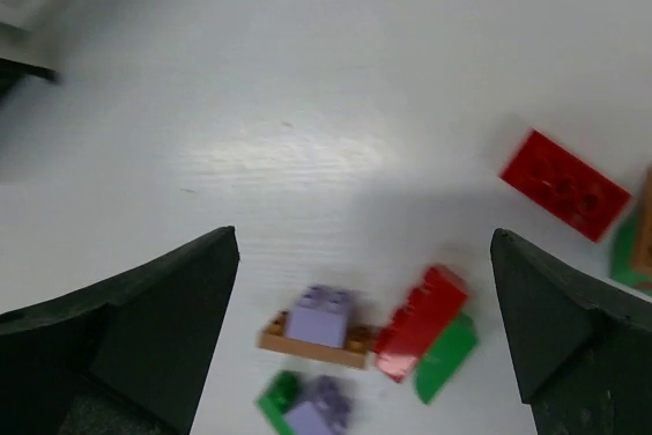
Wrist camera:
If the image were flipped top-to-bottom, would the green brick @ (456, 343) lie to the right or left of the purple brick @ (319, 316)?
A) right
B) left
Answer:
A)
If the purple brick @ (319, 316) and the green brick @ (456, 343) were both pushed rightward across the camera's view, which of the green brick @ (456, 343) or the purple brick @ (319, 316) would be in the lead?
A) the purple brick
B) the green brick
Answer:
B)
